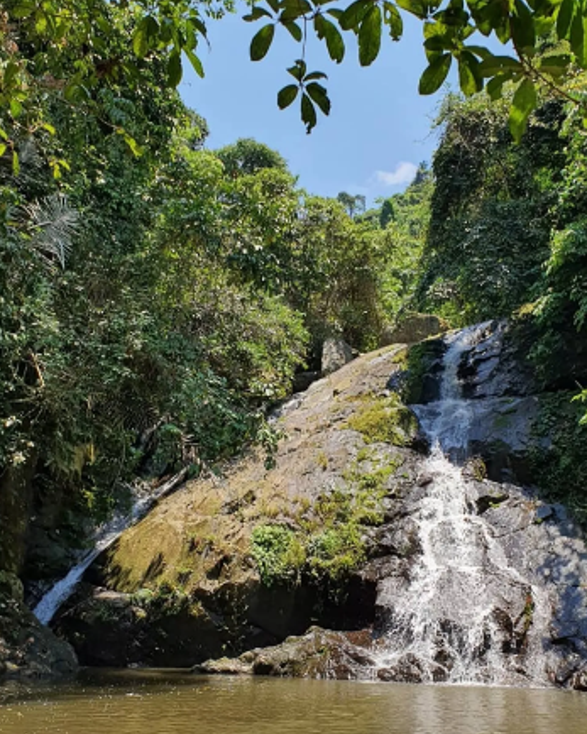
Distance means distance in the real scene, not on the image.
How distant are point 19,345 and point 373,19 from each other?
8750mm

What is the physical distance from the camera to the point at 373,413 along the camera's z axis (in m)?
16.2

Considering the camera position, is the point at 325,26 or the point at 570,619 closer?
the point at 325,26

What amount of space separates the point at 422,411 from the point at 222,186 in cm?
766

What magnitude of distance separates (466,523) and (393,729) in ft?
22.5

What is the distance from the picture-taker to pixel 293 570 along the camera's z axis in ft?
41.1

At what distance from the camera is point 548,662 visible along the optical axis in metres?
10.4

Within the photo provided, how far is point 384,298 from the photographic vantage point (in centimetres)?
2615

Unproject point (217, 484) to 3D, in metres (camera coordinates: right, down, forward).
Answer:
(-1.53, 2.36, 15.17)

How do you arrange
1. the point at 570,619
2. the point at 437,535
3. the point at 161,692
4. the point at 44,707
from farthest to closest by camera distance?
the point at 437,535, the point at 570,619, the point at 161,692, the point at 44,707

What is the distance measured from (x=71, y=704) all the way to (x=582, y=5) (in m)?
8.17

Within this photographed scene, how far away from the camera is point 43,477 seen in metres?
14.2

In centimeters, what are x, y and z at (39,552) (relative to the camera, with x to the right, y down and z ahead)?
(-515, 375, 1534)

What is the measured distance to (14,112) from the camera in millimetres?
3198

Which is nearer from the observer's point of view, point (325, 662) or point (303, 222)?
point (325, 662)

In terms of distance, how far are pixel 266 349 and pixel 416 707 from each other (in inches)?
297

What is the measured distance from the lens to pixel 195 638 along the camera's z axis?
1274 cm

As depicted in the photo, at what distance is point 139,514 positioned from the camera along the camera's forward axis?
17.0m

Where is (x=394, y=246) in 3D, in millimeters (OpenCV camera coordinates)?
(3364, -4015, 24659)

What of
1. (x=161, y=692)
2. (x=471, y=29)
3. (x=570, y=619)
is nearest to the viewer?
(x=471, y=29)

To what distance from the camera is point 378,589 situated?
39.9ft

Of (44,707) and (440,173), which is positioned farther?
(440,173)

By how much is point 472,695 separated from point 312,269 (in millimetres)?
7083
